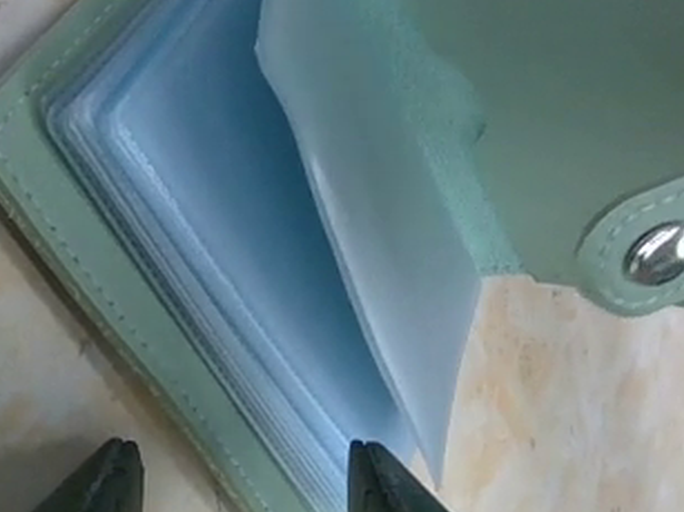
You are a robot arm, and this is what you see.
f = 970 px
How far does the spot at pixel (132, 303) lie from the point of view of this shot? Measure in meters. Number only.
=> 0.143
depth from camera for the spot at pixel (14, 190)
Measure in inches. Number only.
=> 5.1
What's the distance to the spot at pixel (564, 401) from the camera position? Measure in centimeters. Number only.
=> 28.3
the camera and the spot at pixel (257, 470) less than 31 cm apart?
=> Yes.
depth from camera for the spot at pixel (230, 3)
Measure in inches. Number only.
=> 5.9
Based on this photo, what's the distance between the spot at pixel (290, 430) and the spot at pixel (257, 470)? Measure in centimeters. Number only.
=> 0.9
